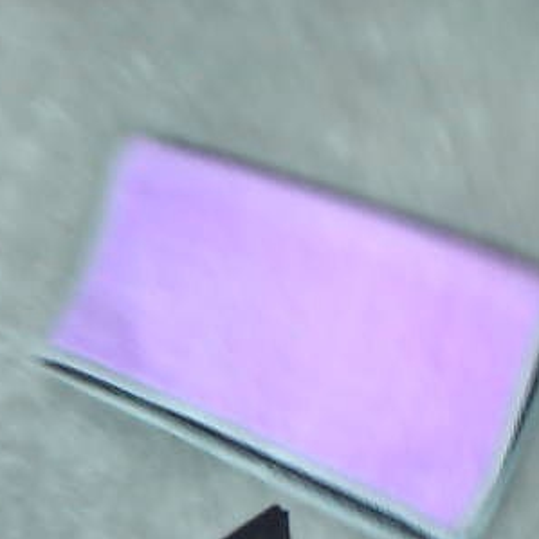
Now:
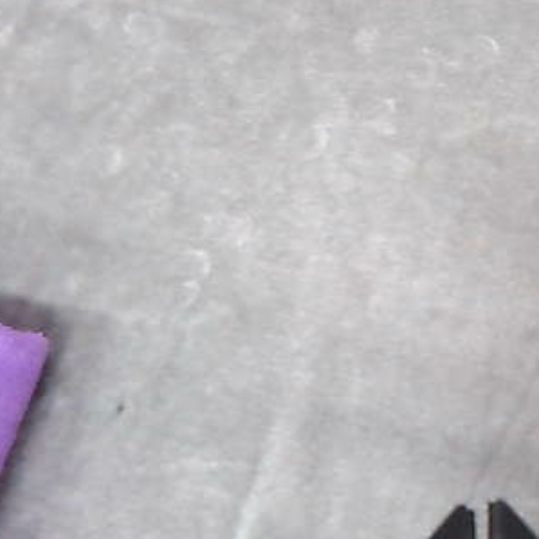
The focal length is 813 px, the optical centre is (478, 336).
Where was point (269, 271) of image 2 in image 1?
[495, 150]
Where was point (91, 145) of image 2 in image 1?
[352, 20]
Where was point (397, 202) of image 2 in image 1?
out of view
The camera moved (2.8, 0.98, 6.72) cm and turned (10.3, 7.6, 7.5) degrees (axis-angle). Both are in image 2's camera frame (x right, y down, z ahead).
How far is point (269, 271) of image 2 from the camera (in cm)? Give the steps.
In image 1: (495, 150)
Lens distortion: small
Without the rotation = (495, 150) rotated by (-10.3, -7.6, -7.5) degrees = (373, 305)
Disparity in x = 373 - 269 = 104 px
Pixels from centre = 373 - 478 = -105 px
Depth = (focal length * move right - pixels from centre * move ahead) / disparity = (813 * 2.8 - (-105) * 6.72) / 104 = (2276.4 - (-705.6)) / 104 = 2982 / 104 = 28.7 cm
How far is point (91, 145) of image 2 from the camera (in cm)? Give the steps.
In image 1: (352, 20)
Lens distortion: small
Without the rotation = (352, 20) rotated by (-10.3, -7.6, -7.5) degrees = (217, 197)
Disparity in x = 217 - 91 = 126 px
Pixels from centre = 217 - 478 = -261 px
Depth = (focal length * move right - pixels from centre * move ahead) / disparity = (813 * 2.8 - (-261) * 6.72) / 126 = (2276.4 - (-1753.92)) / 126 = 4030.32 / 126 = 32.0 cm
